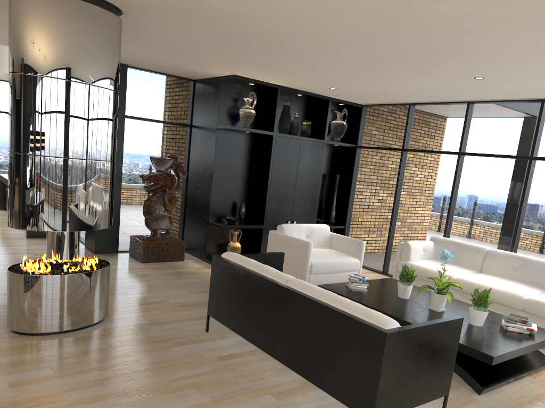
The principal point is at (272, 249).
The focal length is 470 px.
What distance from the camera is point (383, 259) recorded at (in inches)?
307

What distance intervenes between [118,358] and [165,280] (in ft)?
7.75

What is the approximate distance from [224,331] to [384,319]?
203 cm

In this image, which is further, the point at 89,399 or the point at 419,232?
the point at 419,232

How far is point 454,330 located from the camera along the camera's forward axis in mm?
3159

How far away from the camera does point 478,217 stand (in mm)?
6461

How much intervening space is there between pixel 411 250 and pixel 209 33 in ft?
12.1

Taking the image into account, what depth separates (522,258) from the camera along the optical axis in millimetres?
5683

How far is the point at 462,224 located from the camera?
21.8 feet

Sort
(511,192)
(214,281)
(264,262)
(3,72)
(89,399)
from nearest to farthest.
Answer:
1. (89,399)
2. (214,281)
3. (264,262)
4. (511,192)
5. (3,72)

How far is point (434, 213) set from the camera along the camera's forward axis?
7006mm

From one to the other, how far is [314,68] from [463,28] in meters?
2.28

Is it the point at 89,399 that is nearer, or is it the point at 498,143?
the point at 89,399

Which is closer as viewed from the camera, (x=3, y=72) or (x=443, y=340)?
(x=443, y=340)

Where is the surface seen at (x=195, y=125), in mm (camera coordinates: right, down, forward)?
(-1203, -1932, 7347)

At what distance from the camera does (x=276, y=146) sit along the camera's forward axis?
711 cm

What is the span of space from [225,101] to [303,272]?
115 inches

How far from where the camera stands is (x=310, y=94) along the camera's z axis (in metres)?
7.28

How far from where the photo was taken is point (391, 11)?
321 centimetres

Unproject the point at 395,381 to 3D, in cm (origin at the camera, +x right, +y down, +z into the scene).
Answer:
(75, 81, 287)

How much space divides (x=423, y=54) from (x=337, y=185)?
13.3 ft

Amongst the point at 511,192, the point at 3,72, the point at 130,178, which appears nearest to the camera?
the point at 511,192

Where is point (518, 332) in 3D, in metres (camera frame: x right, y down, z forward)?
(2.25, 0.77, 4.30)
